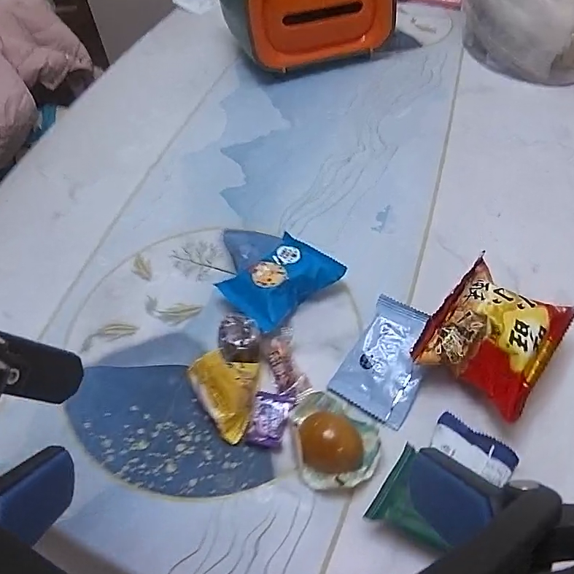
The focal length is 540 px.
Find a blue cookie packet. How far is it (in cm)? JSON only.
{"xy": [277, 282], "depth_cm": 40.5}
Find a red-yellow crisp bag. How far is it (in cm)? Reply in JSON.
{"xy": [492, 335], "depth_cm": 33.4}
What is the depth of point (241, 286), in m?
0.42
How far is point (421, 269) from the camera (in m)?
0.44
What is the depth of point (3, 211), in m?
0.57
